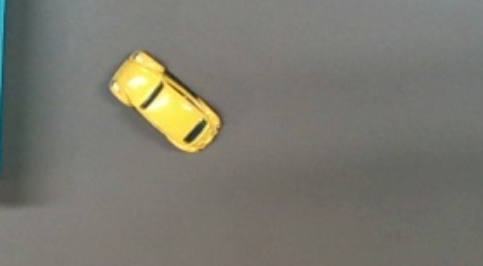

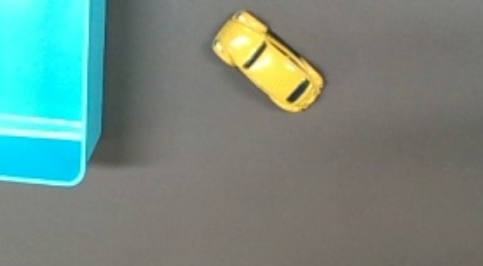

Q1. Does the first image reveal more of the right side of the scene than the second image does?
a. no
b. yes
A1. b

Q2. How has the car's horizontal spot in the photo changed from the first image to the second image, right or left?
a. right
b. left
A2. a

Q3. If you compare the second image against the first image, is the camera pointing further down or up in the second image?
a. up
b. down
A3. b

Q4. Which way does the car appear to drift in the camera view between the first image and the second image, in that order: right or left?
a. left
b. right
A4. b

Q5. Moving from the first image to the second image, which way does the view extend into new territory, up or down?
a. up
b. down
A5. b

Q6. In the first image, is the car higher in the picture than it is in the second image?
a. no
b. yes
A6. a

